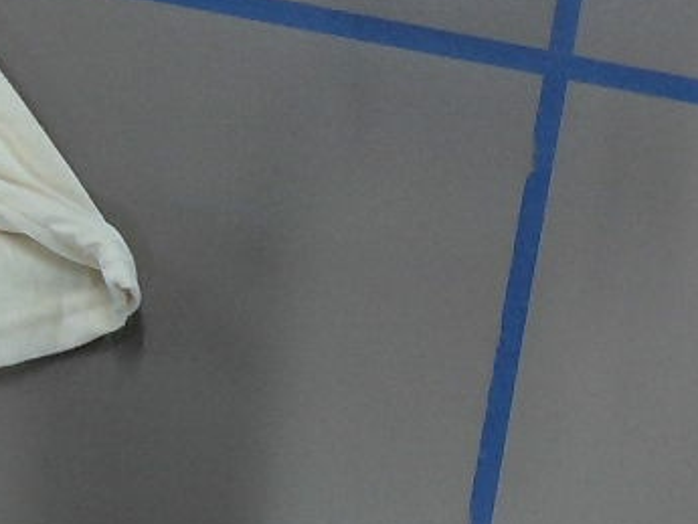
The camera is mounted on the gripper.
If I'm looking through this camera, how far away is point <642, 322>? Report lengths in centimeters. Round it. 37
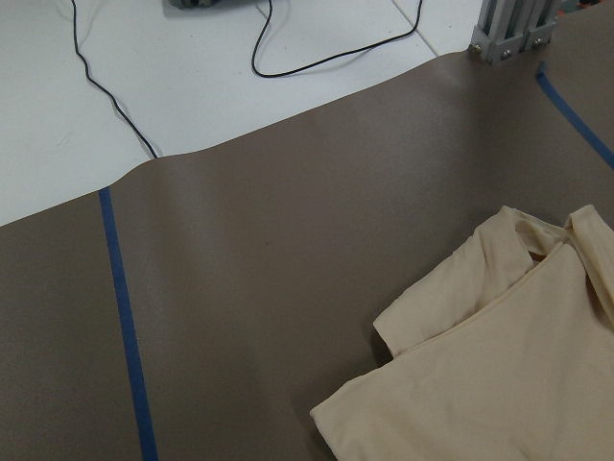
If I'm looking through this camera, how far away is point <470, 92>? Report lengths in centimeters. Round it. 40
